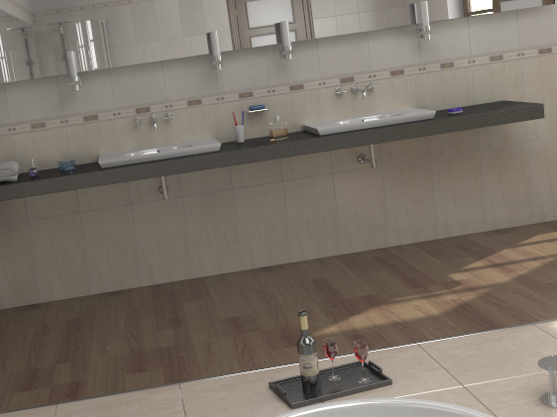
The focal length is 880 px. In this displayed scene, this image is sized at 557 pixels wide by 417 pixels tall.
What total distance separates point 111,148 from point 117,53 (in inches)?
21.4

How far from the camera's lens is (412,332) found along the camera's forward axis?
3.85 meters

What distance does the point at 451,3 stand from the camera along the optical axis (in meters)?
5.17

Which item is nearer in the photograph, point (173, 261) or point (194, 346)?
point (194, 346)

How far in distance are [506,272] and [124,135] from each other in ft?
7.31

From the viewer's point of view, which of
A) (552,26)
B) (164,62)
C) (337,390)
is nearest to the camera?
(337,390)

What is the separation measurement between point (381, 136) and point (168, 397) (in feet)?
6.65

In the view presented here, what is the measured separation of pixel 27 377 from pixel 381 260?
7.20 ft

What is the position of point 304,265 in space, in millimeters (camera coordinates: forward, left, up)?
(5217, -152, -339)

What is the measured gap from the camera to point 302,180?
5.27m

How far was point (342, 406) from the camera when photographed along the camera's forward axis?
10.3ft

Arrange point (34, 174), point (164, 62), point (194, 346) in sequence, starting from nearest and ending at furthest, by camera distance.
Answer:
point (194, 346)
point (34, 174)
point (164, 62)

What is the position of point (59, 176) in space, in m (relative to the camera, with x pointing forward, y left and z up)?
(4.52, 1.14, 0.17)

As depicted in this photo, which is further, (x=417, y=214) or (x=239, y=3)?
(x=417, y=214)

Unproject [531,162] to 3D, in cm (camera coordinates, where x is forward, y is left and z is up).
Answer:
(550, -153, 28)

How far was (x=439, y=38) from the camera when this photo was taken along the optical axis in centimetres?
528

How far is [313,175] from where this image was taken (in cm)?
527

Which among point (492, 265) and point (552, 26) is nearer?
point (492, 265)

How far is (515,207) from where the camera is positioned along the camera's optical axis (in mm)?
5525

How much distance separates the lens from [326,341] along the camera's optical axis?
3.40m

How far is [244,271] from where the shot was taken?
5.25 meters

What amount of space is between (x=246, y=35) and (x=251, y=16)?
108 millimetres

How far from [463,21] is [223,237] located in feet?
6.24
